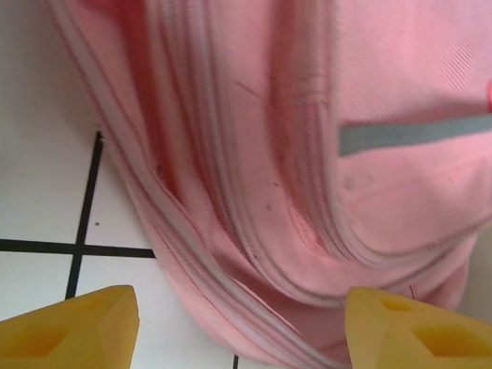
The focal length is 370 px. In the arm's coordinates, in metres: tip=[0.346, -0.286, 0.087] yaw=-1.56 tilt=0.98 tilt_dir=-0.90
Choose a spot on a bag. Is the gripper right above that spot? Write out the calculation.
Bag: at (308, 102)
Where the gripper would land: (90, 265)
Error right in the picture: about 0.029 m
Error up in the picture: about 0.057 m
Picture right, in the arm's axes = (cos(yaw), sin(yaw)) = (cos(-1.56), sin(-1.56)) = (0.011, -1.000)
Picture up, in the arm's axes = (-sin(yaw), cos(yaw)) = (1.000, 0.011)
Move = error right * picture right + error up * picture up = 0.029 * (0.011, -1.000) + 0.057 * (1.000, 0.011) = (0.057, -0.028) m
New position = tip + move = (0.346, -0.286) + (0.057, -0.028) = (0.403, -0.314) m
Distance to move = sqrt(0.057^2 + (-0.028)^2) = 0.064 m
Lined up (within 0.02 m)? 0.064 >= 0.02, so no
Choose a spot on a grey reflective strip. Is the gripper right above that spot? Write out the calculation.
Grey reflective strip: at (356, 139)
Where the gripper would land: (90, 265)
Error right in the picture: about 0.054 m
Error up in the picture: about 0.047 m
Picture right, in the arm's axes = (cos(yaw), sin(yaw)) = (cos(-1.56), sin(-1.56)) = (0.011, -1.000)
Picture up, in the arm's axes = (-sin(yaw), cos(yaw)) = (1.000, 0.011)
Move = error right * picture right + error up * picture up = 0.054 * (0.011, -1.000) + 0.047 * (1.000, 0.011) = (0.048, -0.053) m
New position = tip + move = (0.346, -0.286) + (0.048, -0.053) = (0.394, -0.339) m
Distance to move = sqrt(0.048^2 + (-0.053)^2) = 0.072 m
Lined up (within 0.02 m)? 0.072 >= 0.02, so no
